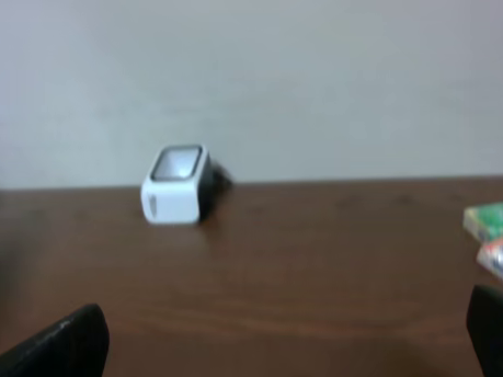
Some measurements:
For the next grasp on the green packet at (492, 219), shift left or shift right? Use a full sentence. Relative to my fingers, the green packet at (492, 219) is on my right.
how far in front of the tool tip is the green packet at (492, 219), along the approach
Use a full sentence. The gripper's remaining advance to be level with the green packet at (492, 219) is 30.1 cm.
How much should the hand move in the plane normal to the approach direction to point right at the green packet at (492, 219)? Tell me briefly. Move 25.5 cm right and 12.9 cm down.
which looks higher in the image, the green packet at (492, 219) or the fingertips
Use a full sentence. In the image, the green packet at (492, 219) appears higher than the fingertips.
